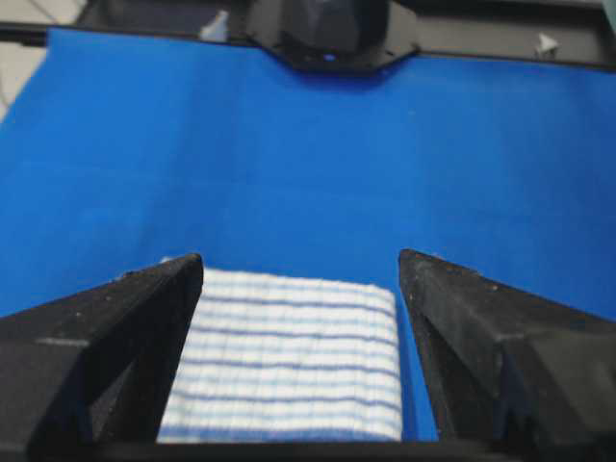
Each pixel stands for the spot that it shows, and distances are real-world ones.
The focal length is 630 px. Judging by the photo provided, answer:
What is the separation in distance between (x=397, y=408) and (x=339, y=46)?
0.423m

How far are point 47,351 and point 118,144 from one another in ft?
1.747

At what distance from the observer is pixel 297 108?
64.6 centimetres

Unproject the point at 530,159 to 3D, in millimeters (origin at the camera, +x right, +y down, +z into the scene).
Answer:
(223, -80, 614)

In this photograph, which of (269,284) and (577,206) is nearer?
(269,284)

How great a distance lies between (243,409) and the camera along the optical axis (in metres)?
0.396

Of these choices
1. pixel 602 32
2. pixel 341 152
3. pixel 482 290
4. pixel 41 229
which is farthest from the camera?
pixel 602 32

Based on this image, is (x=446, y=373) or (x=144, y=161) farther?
(x=144, y=161)

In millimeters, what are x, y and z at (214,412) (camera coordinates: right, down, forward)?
(-57, 109, 394)

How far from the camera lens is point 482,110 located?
66.6 centimetres

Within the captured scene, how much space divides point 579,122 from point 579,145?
0.138 feet

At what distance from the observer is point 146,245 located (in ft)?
1.637

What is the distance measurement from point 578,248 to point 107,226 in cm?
39.6

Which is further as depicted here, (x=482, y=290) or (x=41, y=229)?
(x=41, y=229)

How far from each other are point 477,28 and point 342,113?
10.77 inches

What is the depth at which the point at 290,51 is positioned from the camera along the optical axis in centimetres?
67.5

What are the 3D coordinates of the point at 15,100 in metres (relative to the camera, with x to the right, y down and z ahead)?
(-0.288, -0.140, 0.625)

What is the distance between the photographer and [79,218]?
516 millimetres

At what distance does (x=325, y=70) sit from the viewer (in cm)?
66.6

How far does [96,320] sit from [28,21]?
2.422 feet

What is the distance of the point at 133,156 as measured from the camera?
1.891 ft

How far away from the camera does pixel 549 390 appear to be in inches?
3.06

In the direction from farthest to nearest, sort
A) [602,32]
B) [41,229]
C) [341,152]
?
[602,32], [341,152], [41,229]
